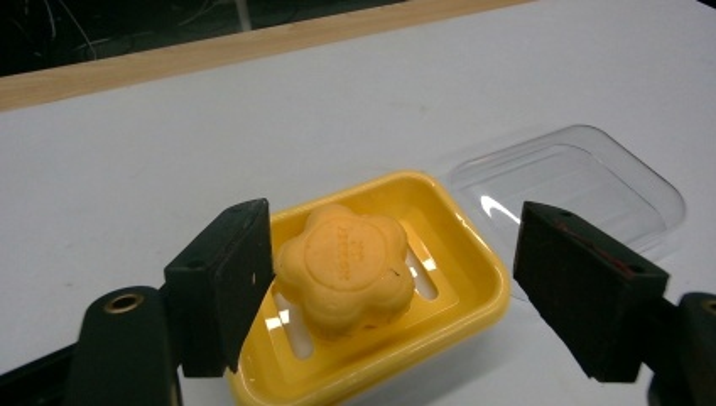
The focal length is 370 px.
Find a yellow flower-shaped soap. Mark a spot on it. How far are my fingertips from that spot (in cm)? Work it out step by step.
Where the fingertips would meet: at (391, 224), depth ≈ 11.2 cm
Yellow flower-shaped soap: at (343, 276), depth ≈ 15.4 cm
Ahead = object depth − fingertip depth = 15.4 − 11.2 = 4.2 cm
Right of the fingertips ≈ -1.6 cm
Down from the fingertips ≈ 2.5 cm
Total distance = √(ahead² + right² + down²) = √(4.2² + (-1.6)² + 2.5²) = 5.1 cm
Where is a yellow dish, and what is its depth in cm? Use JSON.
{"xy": [299, 369], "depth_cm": 16.7}
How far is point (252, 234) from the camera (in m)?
0.083
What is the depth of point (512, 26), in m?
0.390
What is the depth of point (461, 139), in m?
0.276
